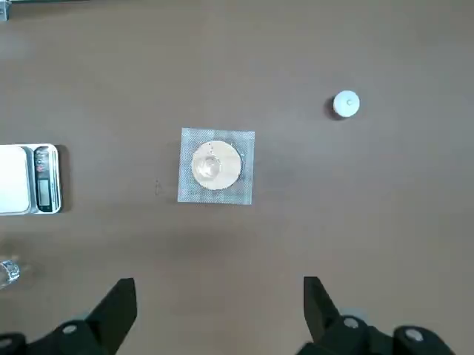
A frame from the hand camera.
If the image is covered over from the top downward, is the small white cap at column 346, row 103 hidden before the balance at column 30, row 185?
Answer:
yes
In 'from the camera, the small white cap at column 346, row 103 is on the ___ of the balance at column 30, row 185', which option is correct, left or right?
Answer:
right
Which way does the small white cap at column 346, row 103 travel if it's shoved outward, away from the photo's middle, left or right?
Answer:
right
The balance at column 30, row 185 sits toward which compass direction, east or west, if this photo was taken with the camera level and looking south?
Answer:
east
